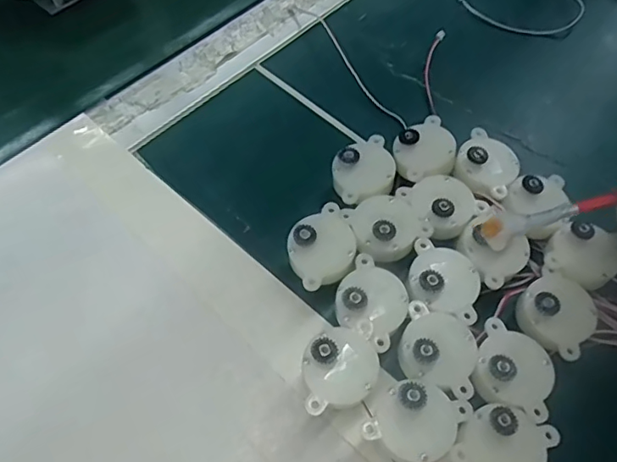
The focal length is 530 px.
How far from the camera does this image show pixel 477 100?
33.4 centimetres

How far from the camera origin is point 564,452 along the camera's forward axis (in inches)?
11.62

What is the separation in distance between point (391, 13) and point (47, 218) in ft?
0.85

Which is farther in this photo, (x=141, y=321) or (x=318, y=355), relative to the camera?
(x=141, y=321)

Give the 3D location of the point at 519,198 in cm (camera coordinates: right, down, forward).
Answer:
(10.5, -1.6, 26.6)

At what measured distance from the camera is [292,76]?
33.7 centimetres

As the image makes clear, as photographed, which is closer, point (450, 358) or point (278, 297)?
point (450, 358)

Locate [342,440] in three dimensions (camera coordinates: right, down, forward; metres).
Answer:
(0.015, 0.091, 0.233)

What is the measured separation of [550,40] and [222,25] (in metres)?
0.22

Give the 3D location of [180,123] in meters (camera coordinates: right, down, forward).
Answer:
(-0.076, -0.064, 0.317)

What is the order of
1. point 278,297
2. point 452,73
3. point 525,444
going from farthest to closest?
point 452,73 → point 278,297 → point 525,444

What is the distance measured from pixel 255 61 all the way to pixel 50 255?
0.561 ft

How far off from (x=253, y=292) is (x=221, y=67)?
0.15 metres

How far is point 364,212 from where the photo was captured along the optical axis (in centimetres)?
26.3

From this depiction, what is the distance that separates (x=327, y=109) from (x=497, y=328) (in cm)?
16.4

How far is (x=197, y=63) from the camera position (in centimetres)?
34.0

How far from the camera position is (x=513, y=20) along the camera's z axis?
1.220 ft

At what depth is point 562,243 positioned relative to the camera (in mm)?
254

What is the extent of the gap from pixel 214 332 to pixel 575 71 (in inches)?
11.40

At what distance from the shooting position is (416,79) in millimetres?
339

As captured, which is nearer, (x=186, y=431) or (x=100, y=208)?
(x=186, y=431)

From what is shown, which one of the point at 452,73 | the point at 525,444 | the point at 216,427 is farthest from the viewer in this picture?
the point at 452,73

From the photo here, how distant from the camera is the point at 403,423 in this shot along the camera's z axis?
0.705 ft
